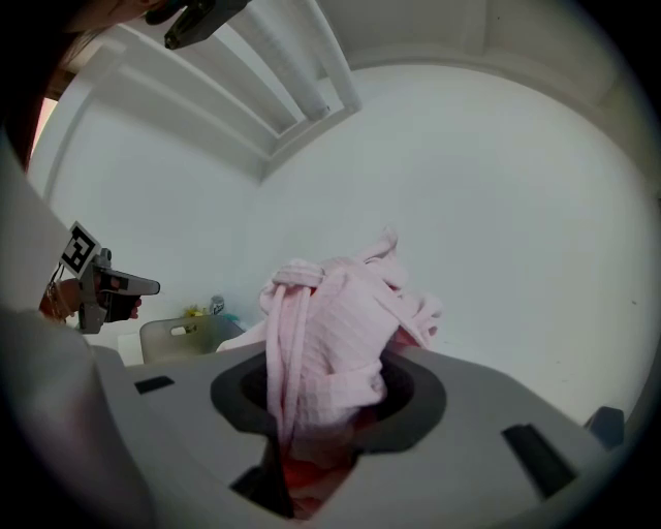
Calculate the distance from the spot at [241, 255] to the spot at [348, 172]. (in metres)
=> 0.707
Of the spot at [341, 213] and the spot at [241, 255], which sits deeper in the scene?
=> spot at [241, 255]
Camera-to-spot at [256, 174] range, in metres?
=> 0.780
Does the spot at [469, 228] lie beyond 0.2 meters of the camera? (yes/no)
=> Yes.
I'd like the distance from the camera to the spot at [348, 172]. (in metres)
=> 0.584
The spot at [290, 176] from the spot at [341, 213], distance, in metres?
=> 0.368
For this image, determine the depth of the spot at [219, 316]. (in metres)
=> 0.419
